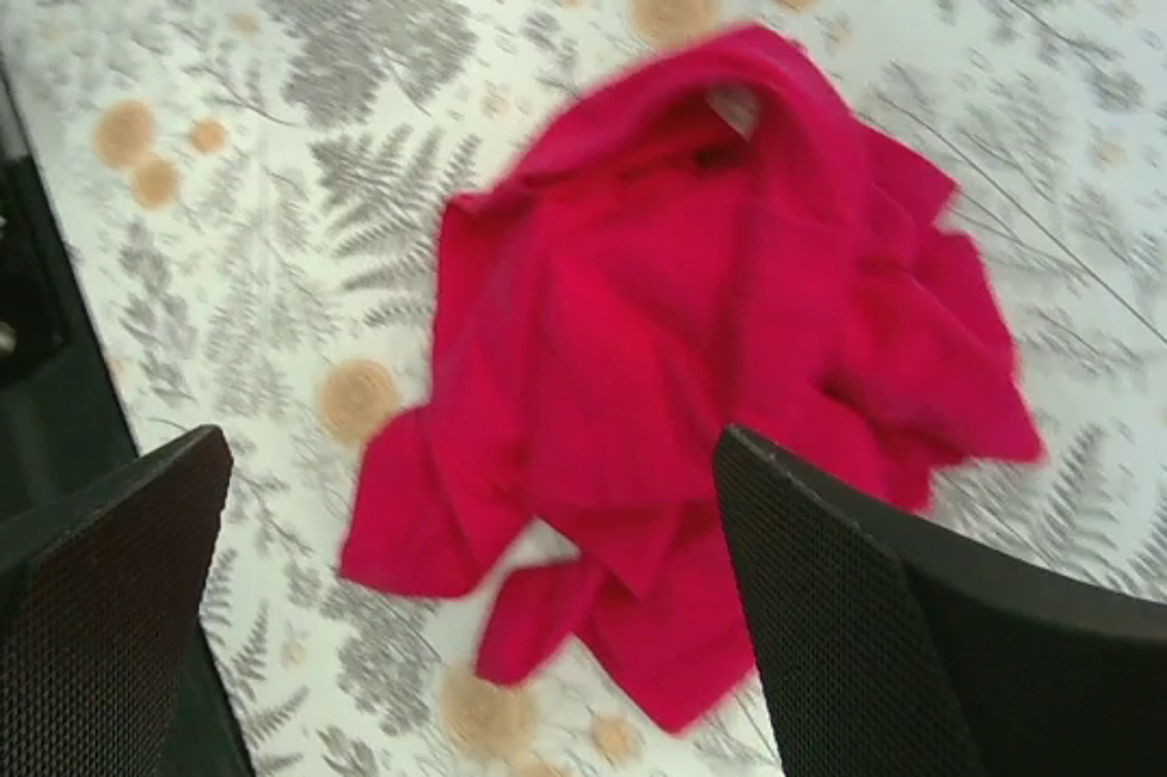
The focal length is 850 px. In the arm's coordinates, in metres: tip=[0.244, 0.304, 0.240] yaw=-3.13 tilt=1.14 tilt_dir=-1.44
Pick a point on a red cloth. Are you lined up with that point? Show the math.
Red cloth: pixel (665, 280)
Where the gripper would land if lowered vertically: (595, 503)
Error right in the image ≈ 0.031 m
Error up in the image ≈ 0.076 m
Image right, in the arm's axes = (cos(yaw), sin(yaw)) = (cos(-3.13), sin(-3.13)) = (-1.000, -0.012)
Image up, in the arm's axes = (-sin(yaw), cos(yaw)) = (0.012, -1.000)
Move = error right · image right + error up · image up = 0.031 · (-1.000, -0.012) + 0.076 · (0.012, -1.000) = (-0.030, -0.076) m
Target = tip + move = (0.244, 0.304) + (-0.030, -0.076) = (0.214, 0.228) m
Distance to move = √((-0.030)² + (-0.076)²) = 0.082 m
Lined up (within 0.02 m)? 0.082 ≥ 0.02, so no
